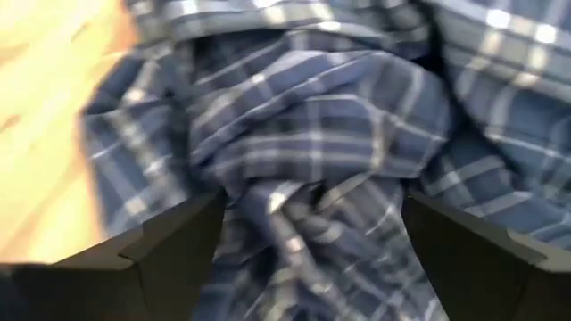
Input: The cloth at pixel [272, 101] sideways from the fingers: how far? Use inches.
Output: left: 0.6
